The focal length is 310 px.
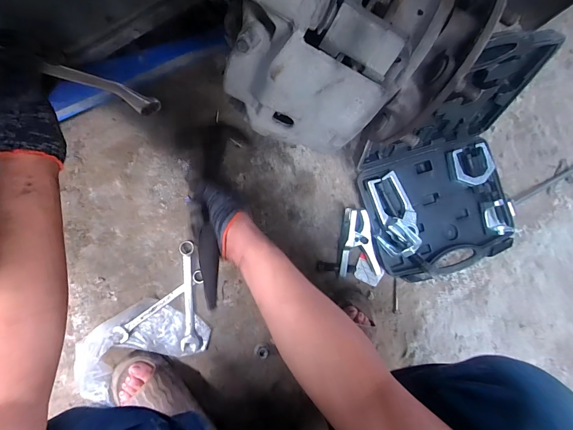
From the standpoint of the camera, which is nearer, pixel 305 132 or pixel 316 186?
pixel 305 132

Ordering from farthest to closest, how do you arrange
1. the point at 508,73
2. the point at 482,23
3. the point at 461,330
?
1. the point at 461,330
2. the point at 508,73
3. the point at 482,23

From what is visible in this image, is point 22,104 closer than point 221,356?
Yes

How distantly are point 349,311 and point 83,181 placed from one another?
0.608 m

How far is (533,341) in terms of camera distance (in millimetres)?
744

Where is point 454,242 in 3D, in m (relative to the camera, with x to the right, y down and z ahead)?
(0.375, 0.060, 0.716)

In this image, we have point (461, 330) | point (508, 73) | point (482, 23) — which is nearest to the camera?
point (482, 23)

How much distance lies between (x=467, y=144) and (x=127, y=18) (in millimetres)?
739

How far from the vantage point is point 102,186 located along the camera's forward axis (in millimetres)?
606

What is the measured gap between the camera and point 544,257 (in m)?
0.756

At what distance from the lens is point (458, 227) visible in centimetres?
71.6

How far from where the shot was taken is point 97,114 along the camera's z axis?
615mm

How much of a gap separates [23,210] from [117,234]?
1.084 feet

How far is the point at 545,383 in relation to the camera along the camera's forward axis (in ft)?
1.030

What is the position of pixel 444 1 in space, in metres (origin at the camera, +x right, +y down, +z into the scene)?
(0.145, -0.197, 0.288)

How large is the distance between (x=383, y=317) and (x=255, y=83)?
604 millimetres

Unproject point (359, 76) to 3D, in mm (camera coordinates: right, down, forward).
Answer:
(59, -112, 251)

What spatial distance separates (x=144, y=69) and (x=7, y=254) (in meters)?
0.480

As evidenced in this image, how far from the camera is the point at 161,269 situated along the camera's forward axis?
62.3cm

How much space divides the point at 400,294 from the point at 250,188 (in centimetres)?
41.0

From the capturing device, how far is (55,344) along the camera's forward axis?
289 millimetres

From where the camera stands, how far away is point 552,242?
76.6 centimetres

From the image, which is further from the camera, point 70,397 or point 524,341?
point 524,341
